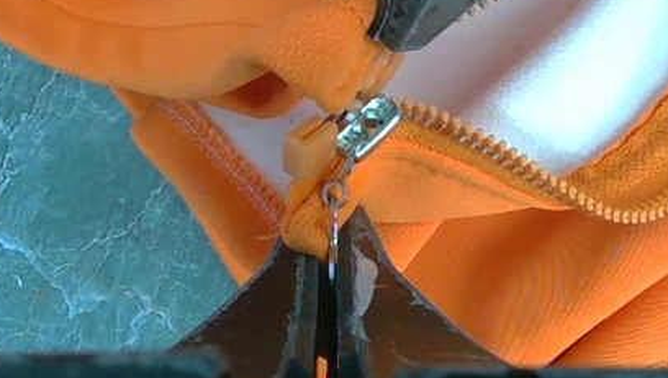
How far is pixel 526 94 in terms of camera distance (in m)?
0.145

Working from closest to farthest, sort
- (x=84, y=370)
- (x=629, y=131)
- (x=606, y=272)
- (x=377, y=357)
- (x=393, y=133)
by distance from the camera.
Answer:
(x=84, y=370), (x=377, y=357), (x=393, y=133), (x=629, y=131), (x=606, y=272)

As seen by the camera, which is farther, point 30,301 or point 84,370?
point 30,301

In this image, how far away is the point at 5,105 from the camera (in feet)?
0.749

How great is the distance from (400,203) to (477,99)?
0.102 ft

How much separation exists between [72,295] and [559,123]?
16.5 cm

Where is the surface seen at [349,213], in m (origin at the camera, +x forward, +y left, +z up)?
(0.131, -0.003, -0.004)

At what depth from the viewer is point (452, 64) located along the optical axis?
16.0 cm

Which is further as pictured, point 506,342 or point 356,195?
point 506,342

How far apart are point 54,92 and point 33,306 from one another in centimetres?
7.0

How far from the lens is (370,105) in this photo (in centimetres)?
11.0

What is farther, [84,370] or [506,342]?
[506,342]

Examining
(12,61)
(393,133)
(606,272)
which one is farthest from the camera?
(12,61)

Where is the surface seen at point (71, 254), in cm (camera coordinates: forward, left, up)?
(23.2, 8.5, -2.1)

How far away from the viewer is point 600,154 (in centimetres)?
14.8

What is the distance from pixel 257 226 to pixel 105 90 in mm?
87

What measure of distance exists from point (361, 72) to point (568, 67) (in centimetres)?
6.1

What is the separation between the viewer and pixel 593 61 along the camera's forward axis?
145 mm

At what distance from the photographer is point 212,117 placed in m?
0.178

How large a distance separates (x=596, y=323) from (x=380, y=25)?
0.383 feet

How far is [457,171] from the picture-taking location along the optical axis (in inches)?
5.26

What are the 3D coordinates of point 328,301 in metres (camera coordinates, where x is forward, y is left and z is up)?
(0.104, 0.001, -0.016)

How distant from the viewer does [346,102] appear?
0.350ft
